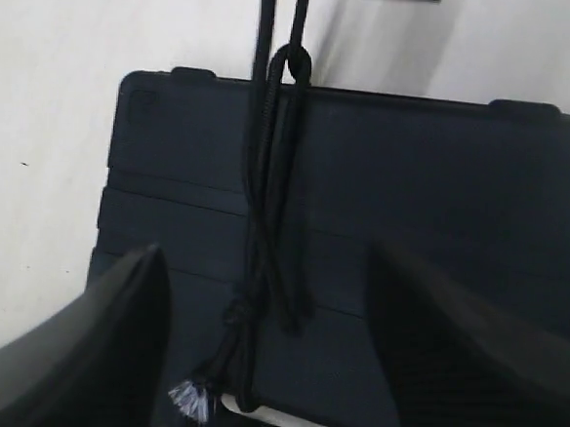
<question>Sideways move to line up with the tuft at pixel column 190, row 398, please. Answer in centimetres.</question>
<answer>Left 3.8 centimetres</answer>
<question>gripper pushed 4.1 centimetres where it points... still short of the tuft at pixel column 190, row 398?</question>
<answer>Yes</answer>
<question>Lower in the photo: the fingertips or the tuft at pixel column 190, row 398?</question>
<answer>The tuft at pixel column 190, row 398</answer>
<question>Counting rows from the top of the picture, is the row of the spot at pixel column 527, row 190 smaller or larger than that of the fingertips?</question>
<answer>Smaller</answer>
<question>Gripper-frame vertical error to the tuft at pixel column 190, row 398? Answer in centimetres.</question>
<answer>Down 12.7 centimetres</answer>
